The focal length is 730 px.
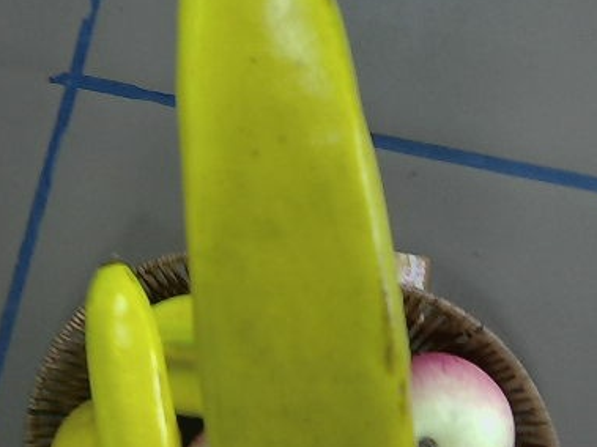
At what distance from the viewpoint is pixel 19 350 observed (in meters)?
0.487

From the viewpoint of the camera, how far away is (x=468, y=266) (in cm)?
47.9

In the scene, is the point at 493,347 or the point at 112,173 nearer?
the point at 493,347

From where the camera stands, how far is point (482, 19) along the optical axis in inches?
19.50

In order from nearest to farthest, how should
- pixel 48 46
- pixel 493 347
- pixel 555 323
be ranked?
pixel 493 347 < pixel 555 323 < pixel 48 46

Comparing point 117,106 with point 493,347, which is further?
point 117,106

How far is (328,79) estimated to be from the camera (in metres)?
0.131

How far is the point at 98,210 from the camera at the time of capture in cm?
49.4

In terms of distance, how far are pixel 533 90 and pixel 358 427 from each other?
0.407 m

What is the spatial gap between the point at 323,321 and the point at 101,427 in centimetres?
28.1

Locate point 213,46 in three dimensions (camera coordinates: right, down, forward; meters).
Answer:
(-0.016, -0.033, 0.132)

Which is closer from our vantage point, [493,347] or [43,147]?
[493,347]

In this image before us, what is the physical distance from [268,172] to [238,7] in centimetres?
3.2

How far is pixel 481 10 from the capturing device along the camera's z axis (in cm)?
49.6

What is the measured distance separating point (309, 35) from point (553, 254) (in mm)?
385

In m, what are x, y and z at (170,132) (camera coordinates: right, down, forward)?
(-0.088, -0.063, 0.498)

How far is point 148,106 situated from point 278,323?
39.7 cm

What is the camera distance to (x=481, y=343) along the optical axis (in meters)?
0.434

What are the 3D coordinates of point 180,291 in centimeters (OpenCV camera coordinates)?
(-7.5, 4.3, 46.0)

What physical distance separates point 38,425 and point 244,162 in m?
0.371

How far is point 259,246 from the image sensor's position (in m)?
0.129

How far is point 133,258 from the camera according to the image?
0.490 metres

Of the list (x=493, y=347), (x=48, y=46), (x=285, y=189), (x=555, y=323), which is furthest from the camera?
(x=48, y=46)
